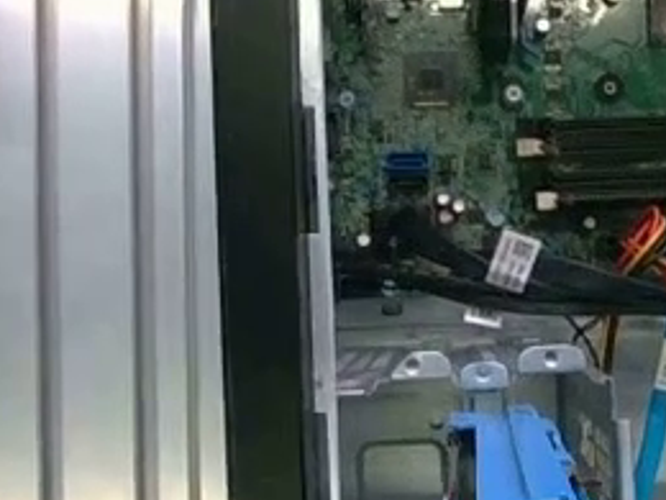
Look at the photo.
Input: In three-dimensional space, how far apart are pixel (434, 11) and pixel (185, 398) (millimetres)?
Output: Approx. 189 millimetres
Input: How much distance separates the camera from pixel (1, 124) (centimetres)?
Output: Approx. 44.3 centimetres
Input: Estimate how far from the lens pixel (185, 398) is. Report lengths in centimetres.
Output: Approx. 43.3 centimetres
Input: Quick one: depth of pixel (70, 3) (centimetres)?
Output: Approx. 44.2 centimetres
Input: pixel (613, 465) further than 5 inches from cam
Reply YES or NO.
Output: YES
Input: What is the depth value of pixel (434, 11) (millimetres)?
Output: Approx. 404 millimetres
